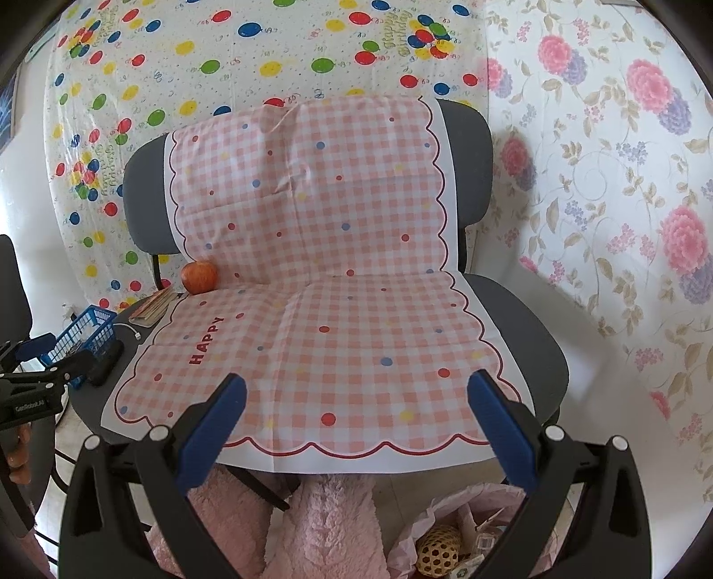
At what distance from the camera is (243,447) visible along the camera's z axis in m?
0.25

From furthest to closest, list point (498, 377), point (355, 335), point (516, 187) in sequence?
1. point (516, 187)
2. point (355, 335)
3. point (498, 377)

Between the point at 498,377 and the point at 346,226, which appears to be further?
the point at 346,226

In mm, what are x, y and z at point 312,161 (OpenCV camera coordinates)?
(-76, -247, 437)

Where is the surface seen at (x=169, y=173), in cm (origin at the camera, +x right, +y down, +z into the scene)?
(-38.8, -26.5, 43.0)

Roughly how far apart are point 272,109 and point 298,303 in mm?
372

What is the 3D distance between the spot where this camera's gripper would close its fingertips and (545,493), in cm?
9.9

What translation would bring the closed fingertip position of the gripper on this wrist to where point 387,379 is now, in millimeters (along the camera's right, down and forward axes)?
(36, 56, 184)

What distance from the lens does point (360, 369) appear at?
327mm

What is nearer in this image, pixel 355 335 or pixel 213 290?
pixel 355 335

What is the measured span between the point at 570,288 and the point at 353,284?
0.49 meters

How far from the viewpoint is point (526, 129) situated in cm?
48.7

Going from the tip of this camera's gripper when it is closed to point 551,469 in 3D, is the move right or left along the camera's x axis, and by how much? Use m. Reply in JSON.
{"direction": "right", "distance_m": 0.049}

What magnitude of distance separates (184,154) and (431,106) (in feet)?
1.64

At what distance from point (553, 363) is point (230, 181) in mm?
602

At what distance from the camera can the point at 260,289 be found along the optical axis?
1.678ft

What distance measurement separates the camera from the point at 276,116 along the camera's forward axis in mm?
409

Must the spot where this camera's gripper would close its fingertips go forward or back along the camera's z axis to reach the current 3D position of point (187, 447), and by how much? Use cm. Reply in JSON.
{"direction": "back", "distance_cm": 7.0}

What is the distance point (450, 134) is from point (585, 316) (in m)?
0.48

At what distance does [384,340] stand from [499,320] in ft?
0.61

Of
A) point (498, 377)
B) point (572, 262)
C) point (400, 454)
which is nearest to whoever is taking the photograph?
point (400, 454)

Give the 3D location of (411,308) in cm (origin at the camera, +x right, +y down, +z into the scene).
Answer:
(9.0, 1.2, 43.3)

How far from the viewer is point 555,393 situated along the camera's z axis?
270 mm

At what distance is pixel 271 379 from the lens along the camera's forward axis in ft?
1.01

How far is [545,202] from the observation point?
51.1 cm

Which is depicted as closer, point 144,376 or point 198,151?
point 144,376

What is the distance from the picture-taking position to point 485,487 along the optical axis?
0.33m
